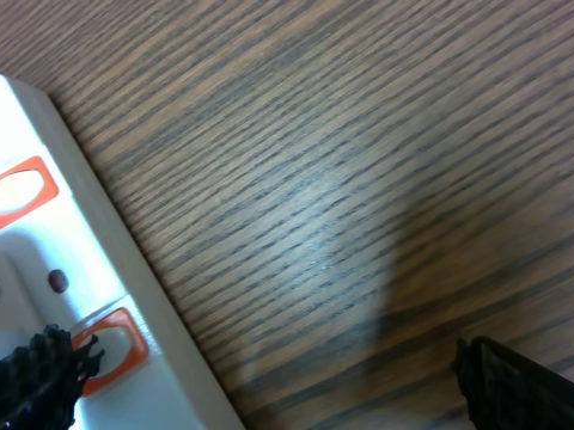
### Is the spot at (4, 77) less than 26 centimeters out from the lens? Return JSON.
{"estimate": true}

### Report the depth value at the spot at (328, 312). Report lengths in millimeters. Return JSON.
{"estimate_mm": 115}

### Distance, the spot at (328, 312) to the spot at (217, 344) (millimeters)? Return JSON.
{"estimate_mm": 37}

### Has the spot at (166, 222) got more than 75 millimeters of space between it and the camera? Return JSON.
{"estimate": true}

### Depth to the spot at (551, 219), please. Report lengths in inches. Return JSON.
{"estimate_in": 4.1}

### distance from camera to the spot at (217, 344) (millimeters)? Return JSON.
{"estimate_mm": 121}

